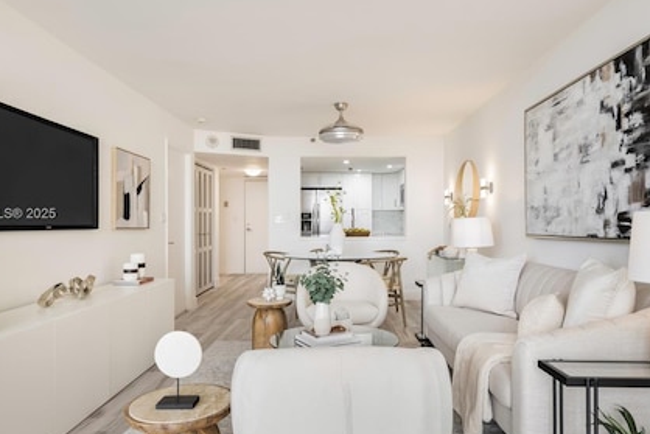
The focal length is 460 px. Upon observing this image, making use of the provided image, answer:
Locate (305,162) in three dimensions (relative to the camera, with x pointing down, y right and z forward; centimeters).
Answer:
(-103, -34, 874)

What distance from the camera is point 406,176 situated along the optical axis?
7299 millimetres

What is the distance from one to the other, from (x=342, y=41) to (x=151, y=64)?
1732 millimetres

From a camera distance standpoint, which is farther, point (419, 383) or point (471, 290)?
point (471, 290)

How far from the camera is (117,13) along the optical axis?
3.05 m

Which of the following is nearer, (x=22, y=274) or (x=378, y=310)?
(x=22, y=274)

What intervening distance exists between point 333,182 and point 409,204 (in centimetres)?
318

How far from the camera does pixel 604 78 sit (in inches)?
110

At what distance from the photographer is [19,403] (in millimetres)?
2439

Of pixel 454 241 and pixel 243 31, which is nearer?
pixel 243 31

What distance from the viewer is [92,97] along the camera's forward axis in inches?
159

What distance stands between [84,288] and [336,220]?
367 centimetres

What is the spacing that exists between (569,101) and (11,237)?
3.91m

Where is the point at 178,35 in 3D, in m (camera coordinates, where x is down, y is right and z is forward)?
(-1.32, -1.05, 3.40)

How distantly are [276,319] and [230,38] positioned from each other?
2.45m

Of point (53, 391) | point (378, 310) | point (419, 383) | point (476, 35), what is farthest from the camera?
point (378, 310)

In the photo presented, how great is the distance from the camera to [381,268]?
25.5ft

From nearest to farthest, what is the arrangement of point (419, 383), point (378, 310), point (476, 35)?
point (419, 383), point (476, 35), point (378, 310)

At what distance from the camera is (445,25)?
123 inches

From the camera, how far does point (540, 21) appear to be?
3.03m

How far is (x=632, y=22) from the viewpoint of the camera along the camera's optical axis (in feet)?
8.47

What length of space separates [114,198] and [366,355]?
376cm

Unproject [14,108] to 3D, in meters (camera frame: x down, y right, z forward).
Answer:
(-0.69, -1.95, 3.04)
